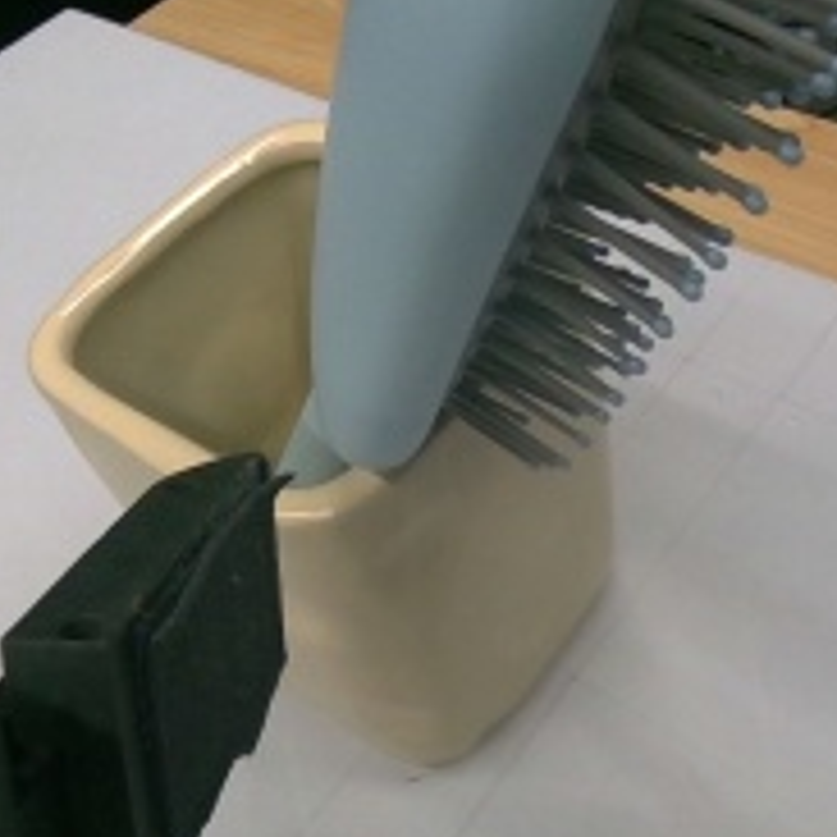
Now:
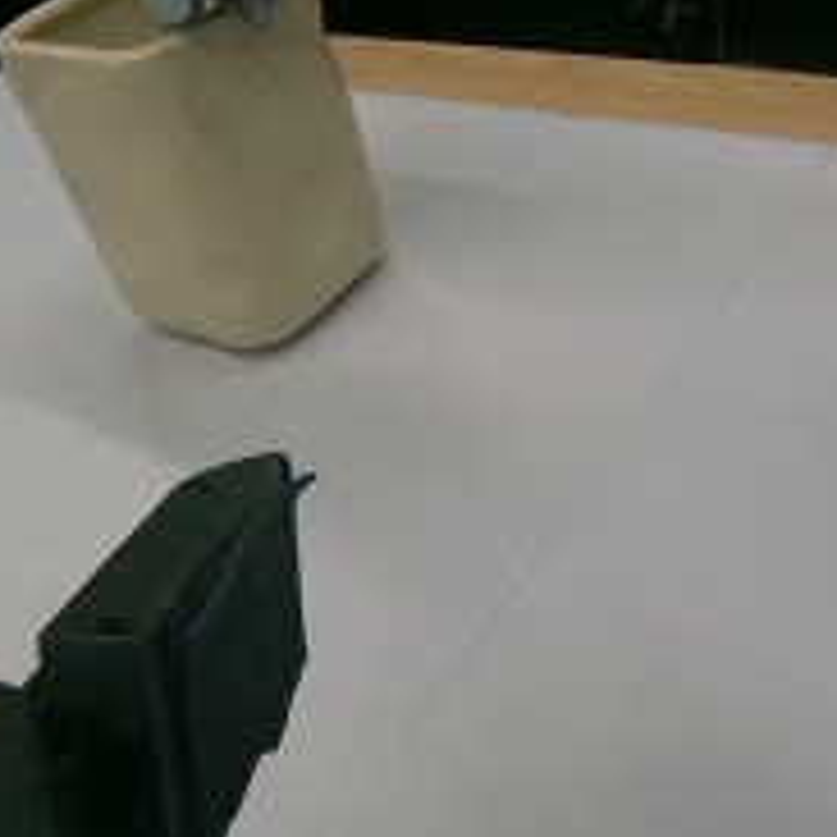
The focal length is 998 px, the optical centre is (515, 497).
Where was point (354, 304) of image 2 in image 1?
[563, 665]
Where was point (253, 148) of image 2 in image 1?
[472, 577]
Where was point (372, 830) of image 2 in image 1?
out of view
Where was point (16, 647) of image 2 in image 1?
out of view
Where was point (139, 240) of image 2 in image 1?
hidden
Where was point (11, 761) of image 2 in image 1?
on the gripper
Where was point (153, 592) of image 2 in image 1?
on the gripper
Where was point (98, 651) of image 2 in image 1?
on the gripper
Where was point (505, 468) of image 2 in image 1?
out of view
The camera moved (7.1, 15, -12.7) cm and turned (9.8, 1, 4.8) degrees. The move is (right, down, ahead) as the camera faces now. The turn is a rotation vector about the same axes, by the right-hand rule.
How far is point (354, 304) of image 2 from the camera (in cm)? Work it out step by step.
Same point in image 1: (563, 665)
Lens distortion: small
Corrected for the turn = (563, 665) rotated by (-9.8, -1, -4.8) degrees = (569, 843)
Disparity in y = 843 - 304 = 539 px
Pixels from centre = 843 - 497 = 346 px
Depth = (focal length * move down - pixels from centre * move ahead) / disparity = (998 * 15 - 346 * (-12.7)) / 539 = (14970 - (-4394.2)) / 539 = 19364.2 / 539 = 35.9 cm
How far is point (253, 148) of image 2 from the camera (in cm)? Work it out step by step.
Same point in image 1: (472, 577)
Lens distortion: small
Corrected for the turn = (472, 577) rotated by (-9.8, -1, -4.8) degrees = (467, 757)
Disparity in y = 757 - 148 = 609 px
Pixels from centre = 757 - 497 = 260 px
Depth = (focal length * move down - pixels from centre * move ahead) / disparity = (998 * 15 - 260 * (-12.7)) / 609 = (14970 - (-3302)) / 609 = 18272 / 609 = 30.0 cm
